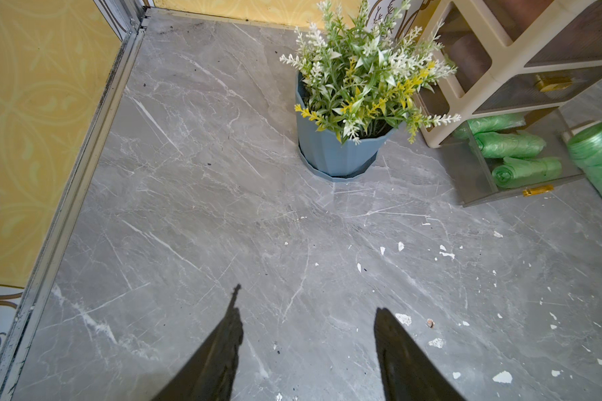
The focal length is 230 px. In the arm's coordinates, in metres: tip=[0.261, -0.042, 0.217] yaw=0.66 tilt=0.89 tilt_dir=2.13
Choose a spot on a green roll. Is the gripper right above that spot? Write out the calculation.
Green roll: pixel (519, 172)
Spot straight below the gripper: (285, 305)
Error right in the picture ≈ 0.352 m
Error up in the picture ≈ 0.173 m
Picture right, in the arm's axes = (cos(yaw), sin(yaw)) = (cos(0.66), sin(0.66)) = (0.790, 0.613)
Picture up, in the arm's axes = (-sin(yaw), cos(yaw)) = (-0.613, 0.790)
Move = error right * picture right + error up * picture up = 0.352 * (0.790, 0.613) + 0.173 * (-0.613, 0.790) = (0.172, 0.352) m
Target = tip + move = (0.261, -0.042) + (0.172, 0.352) = (0.433, 0.310) m
Distance to move = sqrt(0.172^2 + 0.352^2) = 0.392 m
Lined up (within 0.02 m)? 0.392 >= 0.02, so no
